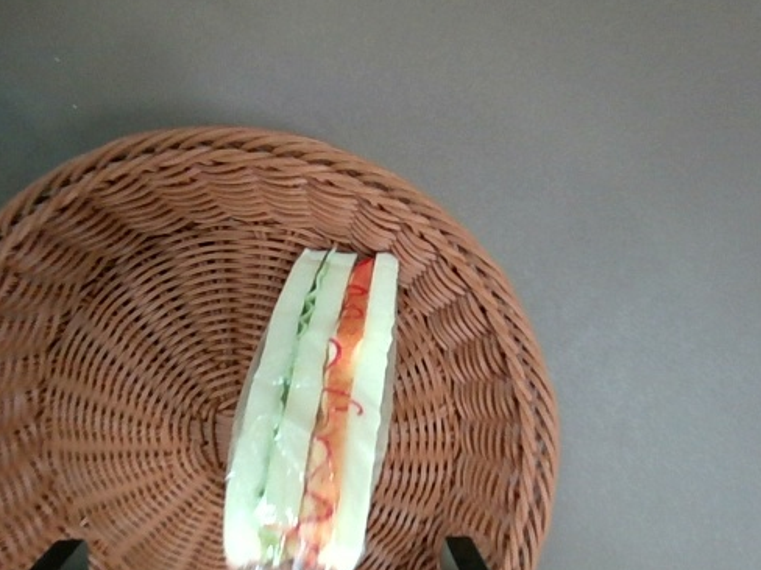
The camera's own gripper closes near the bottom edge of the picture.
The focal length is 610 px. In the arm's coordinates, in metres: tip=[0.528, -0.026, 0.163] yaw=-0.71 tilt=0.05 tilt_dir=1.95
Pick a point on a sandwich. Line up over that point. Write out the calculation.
Sandwich: at (315, 410)
Where the gripper would land: (317, 474)
Error right in the image ≈ -0.001 m
Error up in the image ≈ 0.020 m
Image right, in the arm's axes = (cos(yaw), sin(yaw)) = (cos(-0.71), sin(-0.71)) = (0.758, -0.652)
Image up, in the arm's axes = (-sin(yaw), cos(yaw)) = (0.652, 0.758)
Move = error right × image right + error up × image up = -0.001 × (0.758, -0.652) + 0.020 × (0.652, 0.758) = (0.012, 0.016) m
New position = tip + move = (0.528, -0.026) + (0.012, 0.016) = (0.540, -0.010) m
Distance to move = √(0.012² + 0.016²) = 0.02000 m
Already lined up (within 0.02 m)? 0.02000 ≥ 0.02, so no
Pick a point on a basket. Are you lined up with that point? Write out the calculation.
Basket: at (46, 358)
Where the gripper would land: (317, 474)
Error right in the image ≈ -0.147 m
Error up in the image ≈ 0.028 m
Image right, in the arm's axes = (cos(yaw), sin(yaw)) = (cos(-0.71), sin(-0.71)) = (0.758, -0.652)
Image up, in the arm's axes = (-sin(yaw), cos(yaw)) = (0.652, 0.758)
Move = error right × image right + error up × image up = -0.147 × (0.758, -0.652) + 0.028 × (0.652, 0.758) = (-0.093, 0.117) m
New position = tip + move = (0.528, -0.026) + (-0.093, 0.117) = (0.435, 0.091) m
Distance to move = √((-0.093)² + 0.117²) = 0.149 m
Lined up (within 0.02 m)? 0.149 ≥ 0.02, so no
